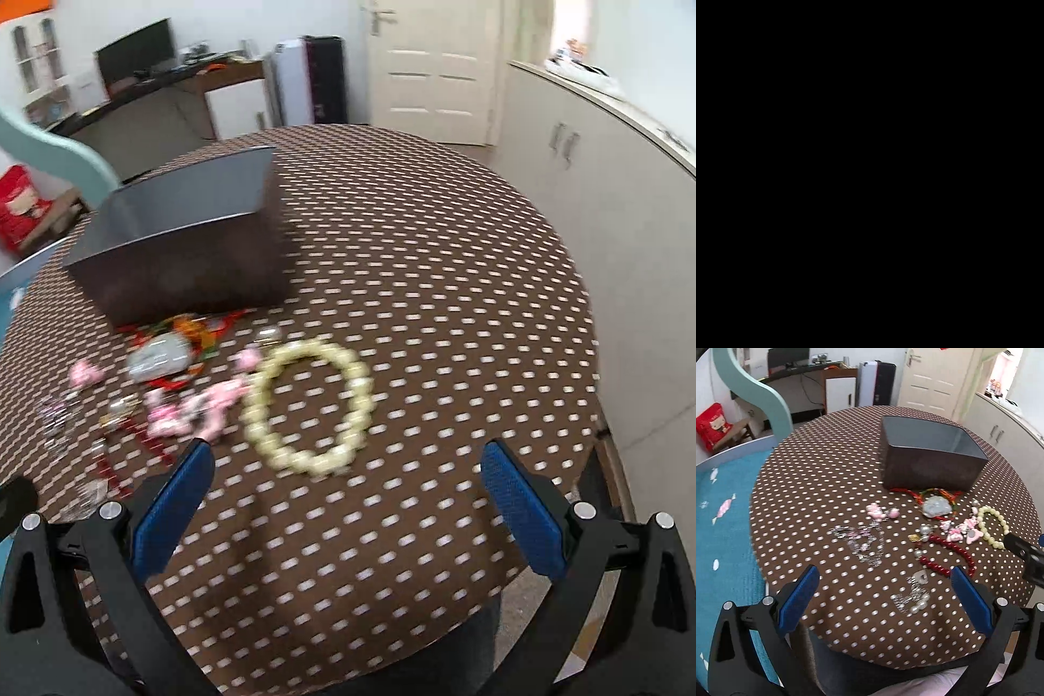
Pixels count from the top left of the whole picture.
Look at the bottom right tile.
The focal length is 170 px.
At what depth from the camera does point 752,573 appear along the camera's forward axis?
1.322 feet

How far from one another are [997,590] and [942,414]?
2.491 m

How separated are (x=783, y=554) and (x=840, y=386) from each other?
1.558 metres

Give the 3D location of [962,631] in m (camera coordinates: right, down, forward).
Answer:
(0.093, 0.115, 0.123)

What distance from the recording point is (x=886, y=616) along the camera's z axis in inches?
5.34

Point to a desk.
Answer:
(797, 370)

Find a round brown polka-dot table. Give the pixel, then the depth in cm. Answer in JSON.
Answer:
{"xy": [820, 476], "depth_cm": 22.6}

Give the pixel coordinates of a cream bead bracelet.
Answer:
[993, 526]

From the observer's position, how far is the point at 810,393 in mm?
1508

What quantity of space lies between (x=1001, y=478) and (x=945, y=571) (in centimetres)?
26.9

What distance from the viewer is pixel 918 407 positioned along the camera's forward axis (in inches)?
68.88

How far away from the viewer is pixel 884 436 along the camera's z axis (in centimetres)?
18.7

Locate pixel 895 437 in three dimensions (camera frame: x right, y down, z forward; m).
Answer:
(0.040, -0.139, 0.244)

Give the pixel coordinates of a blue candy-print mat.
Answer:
[706, 535]

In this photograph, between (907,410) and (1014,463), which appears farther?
(1014,463)

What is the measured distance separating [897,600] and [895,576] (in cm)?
2.4

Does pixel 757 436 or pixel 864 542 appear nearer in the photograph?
pixel 864 542

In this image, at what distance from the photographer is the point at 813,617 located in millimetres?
132

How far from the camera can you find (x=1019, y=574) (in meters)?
0.152

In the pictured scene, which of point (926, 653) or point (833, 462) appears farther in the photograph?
point (833, 462)

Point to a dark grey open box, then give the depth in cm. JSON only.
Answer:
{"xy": [932, 455], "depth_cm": 16.9}

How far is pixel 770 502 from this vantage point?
0.197 m

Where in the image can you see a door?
(938,377)
